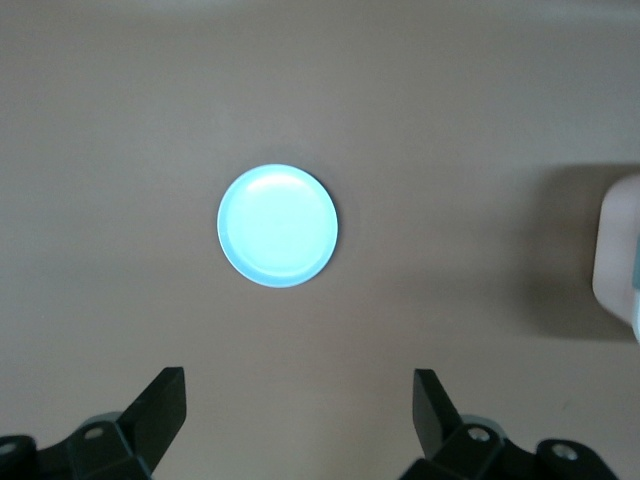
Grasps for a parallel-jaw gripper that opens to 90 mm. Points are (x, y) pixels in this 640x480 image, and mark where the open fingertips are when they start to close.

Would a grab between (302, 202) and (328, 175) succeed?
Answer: Yes

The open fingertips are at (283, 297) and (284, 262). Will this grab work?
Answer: Yes

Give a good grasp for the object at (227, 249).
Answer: [[248, 165], [259, 188]]

